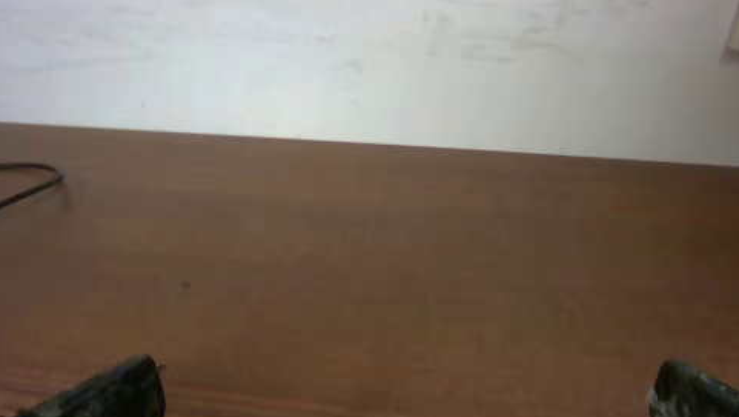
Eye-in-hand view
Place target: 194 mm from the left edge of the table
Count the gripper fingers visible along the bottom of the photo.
There are two gripper fingers visible.
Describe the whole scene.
A mostly bare brown surface with a wood-like look fills most of the view, with a scuffed whitish surface behind it. A thin dark cable-like loop comes in from the left edge, and dark gripper tips show at the bottom corners.
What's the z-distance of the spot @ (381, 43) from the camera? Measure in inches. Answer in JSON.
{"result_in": 22.5}
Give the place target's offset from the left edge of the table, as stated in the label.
The stated offset is 194 mm.
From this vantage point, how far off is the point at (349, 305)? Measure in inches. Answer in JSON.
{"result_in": 14.6}
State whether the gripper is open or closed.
It is open.
